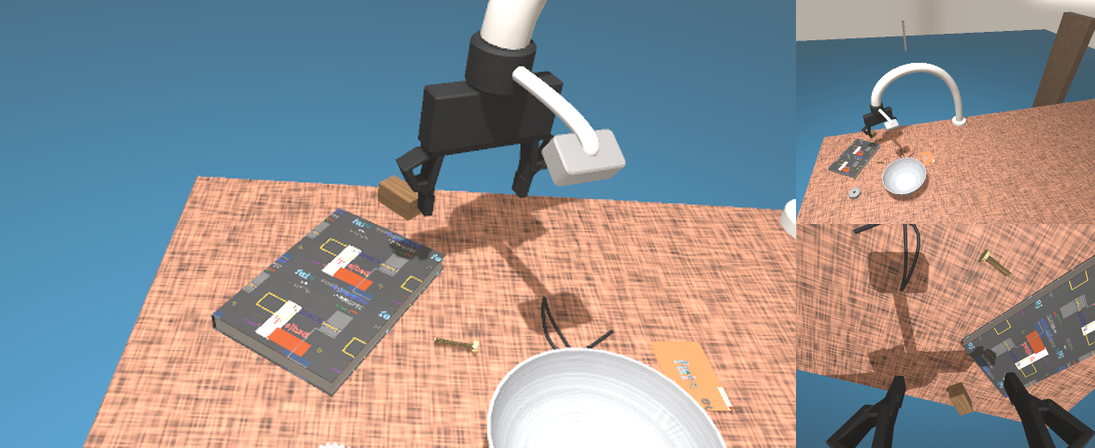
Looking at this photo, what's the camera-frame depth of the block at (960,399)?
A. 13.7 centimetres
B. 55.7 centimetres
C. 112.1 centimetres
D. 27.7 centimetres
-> D
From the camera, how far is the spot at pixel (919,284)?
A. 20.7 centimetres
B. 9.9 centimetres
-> A
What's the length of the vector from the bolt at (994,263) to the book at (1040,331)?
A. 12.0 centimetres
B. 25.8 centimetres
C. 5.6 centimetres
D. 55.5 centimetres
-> A
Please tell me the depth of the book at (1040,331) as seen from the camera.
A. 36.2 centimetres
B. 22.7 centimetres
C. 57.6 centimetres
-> B
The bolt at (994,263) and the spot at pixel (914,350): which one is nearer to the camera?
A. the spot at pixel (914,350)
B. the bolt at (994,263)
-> B
